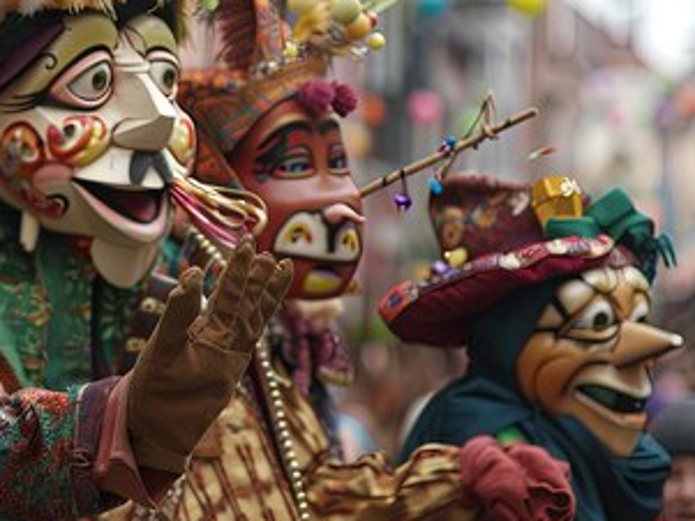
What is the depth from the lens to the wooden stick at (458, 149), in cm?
703.1
